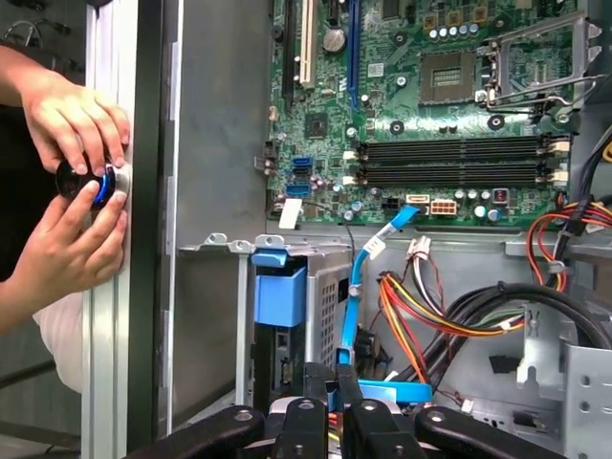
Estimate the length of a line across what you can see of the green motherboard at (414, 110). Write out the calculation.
Physical span ≈ 22.9 cm
Opposite edges: (270, 107), (553, 114)
Span in pixels = √((553 - 270)² + (114 - 107)²) = 283 px
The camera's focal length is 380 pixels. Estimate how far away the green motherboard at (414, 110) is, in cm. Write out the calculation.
Distance from the camera = focal length · physical span / span in pixels = 380 · 22.9 / 283 = 30.7 cm
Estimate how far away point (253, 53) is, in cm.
33.5
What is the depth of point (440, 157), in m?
0.30
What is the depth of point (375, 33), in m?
0.32
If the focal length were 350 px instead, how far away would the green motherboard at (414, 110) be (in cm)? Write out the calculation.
Distance from the camera = focal length · physical span / span in pixels = 350 · 22.9 / 283 = 28.3 cm
